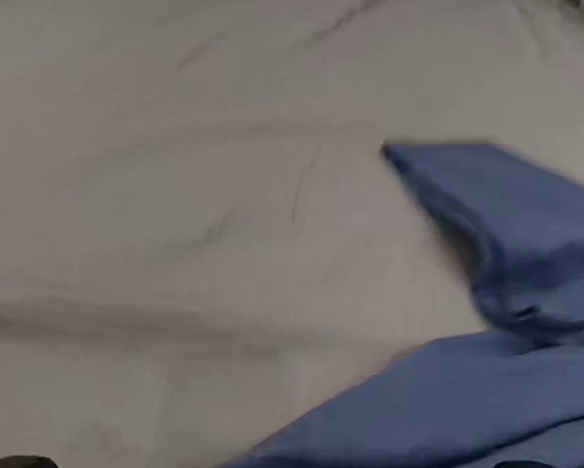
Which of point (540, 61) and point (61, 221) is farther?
point (540, 61)

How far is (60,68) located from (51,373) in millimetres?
320

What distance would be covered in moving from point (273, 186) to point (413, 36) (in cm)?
30.7

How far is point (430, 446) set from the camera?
125mm

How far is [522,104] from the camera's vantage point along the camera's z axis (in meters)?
0.33

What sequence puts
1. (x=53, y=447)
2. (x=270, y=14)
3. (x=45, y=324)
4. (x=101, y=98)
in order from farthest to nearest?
(x=270, y=14)
(x=101, y=98)
(x=45, y=324)
(x=53, y=447)

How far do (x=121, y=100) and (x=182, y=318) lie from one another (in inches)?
8.10

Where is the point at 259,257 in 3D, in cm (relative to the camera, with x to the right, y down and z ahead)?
(-1.6, 1.2, 19.1)

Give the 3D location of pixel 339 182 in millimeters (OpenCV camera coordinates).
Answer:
(28, -31, 231)

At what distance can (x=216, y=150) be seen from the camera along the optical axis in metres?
0.24

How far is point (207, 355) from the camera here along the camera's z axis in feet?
0.51

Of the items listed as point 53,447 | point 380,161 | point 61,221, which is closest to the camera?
point 53,447

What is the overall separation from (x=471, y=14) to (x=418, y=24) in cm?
15.5

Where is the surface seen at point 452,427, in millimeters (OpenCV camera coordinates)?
(63, 73, 130)

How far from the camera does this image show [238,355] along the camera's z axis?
15.7 cm

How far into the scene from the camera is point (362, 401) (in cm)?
14.0

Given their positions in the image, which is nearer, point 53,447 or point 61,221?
point 53,447

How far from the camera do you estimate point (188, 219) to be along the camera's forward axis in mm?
204

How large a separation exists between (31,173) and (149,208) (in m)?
0.10

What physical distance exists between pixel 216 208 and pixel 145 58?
0.22 metres

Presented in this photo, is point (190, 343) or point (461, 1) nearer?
point (190, 343)

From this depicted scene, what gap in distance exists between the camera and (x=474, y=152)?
258 millimetres

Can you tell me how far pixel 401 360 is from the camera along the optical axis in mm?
156
